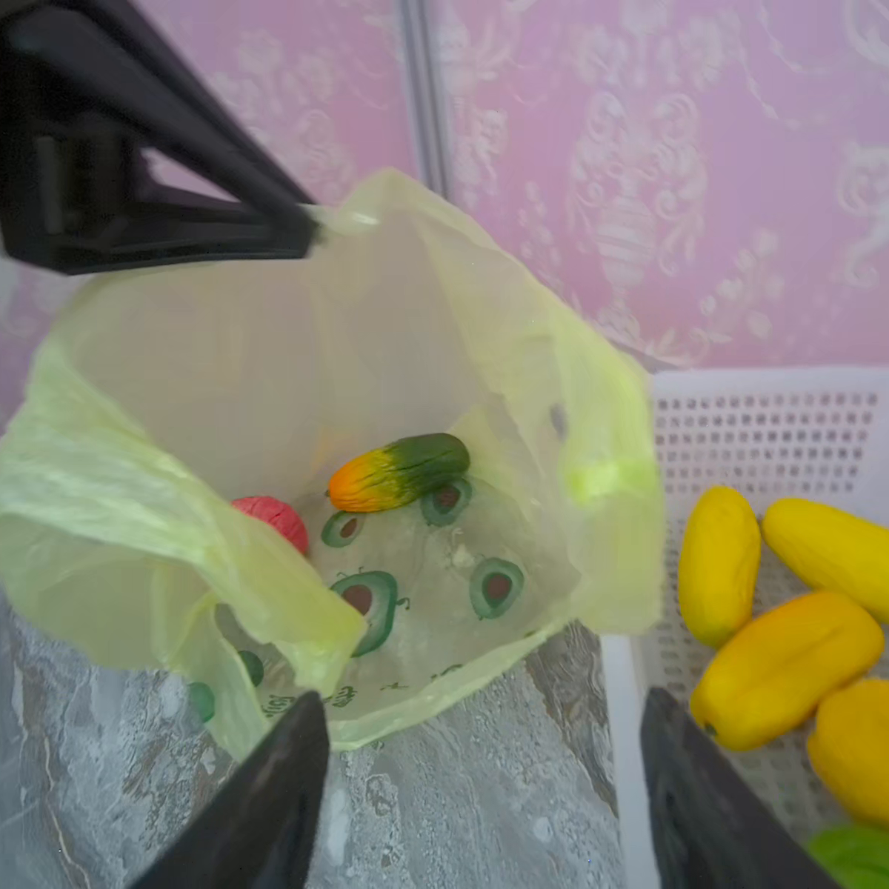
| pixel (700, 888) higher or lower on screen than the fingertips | Lower. |
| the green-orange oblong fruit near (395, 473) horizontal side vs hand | Left. |
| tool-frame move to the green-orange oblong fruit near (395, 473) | Left by 2.7 inches, down by 5.3 inches and forward by 12.1 inches. |
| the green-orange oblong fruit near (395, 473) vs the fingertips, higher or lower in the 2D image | Higher. |
